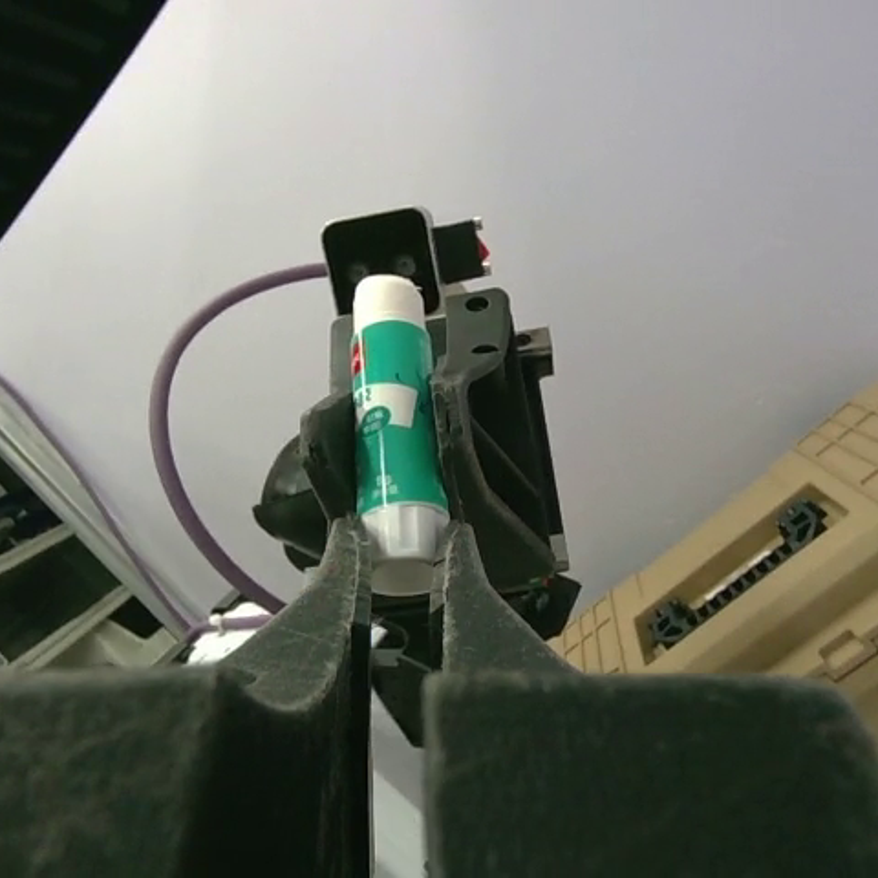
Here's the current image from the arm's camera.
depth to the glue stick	0.145 m
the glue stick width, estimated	0.016 m
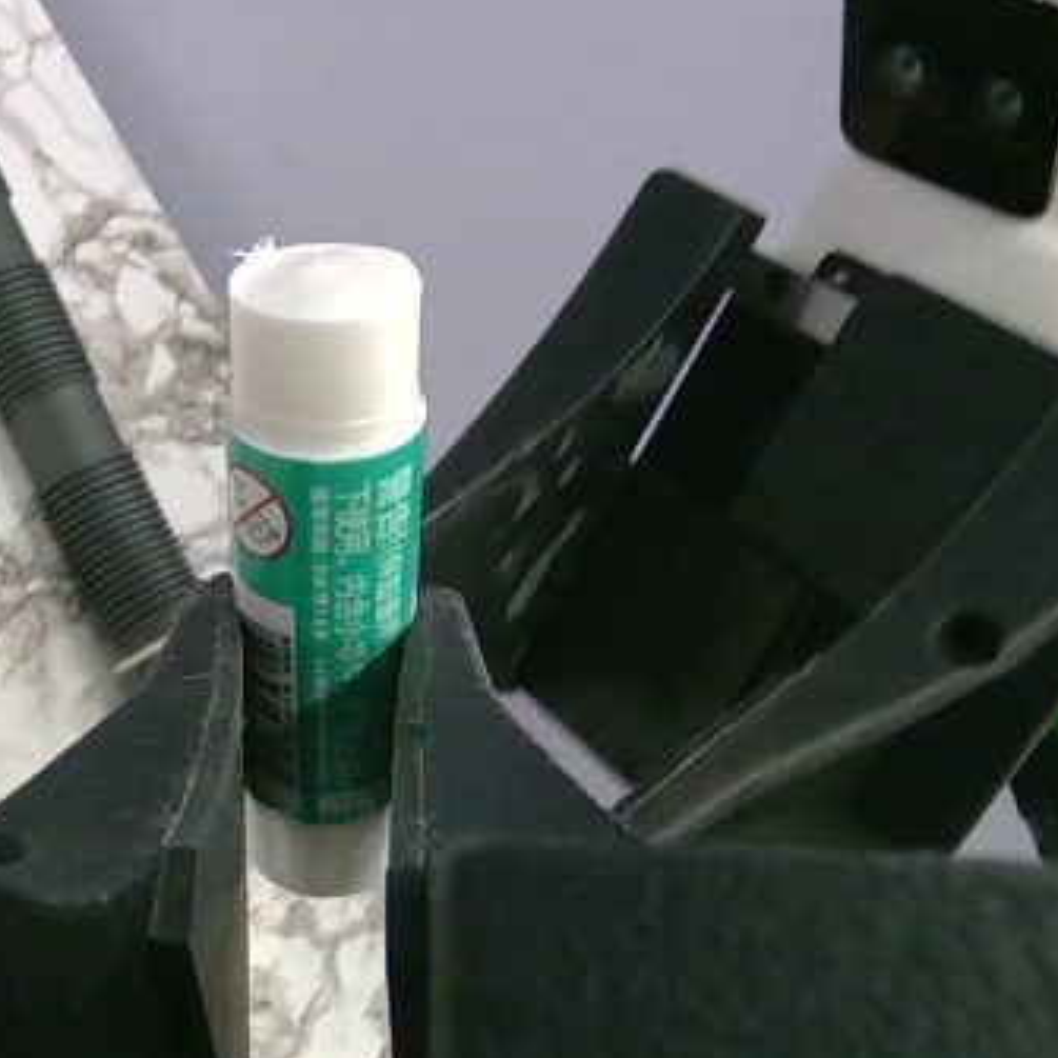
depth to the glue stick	0.109 m
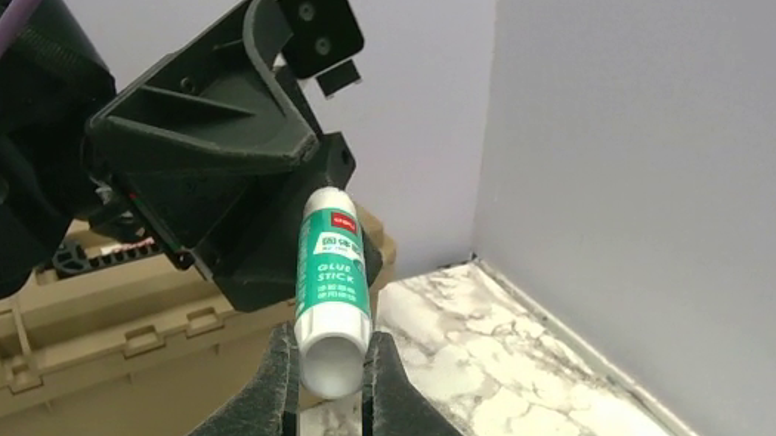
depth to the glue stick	0.131 m
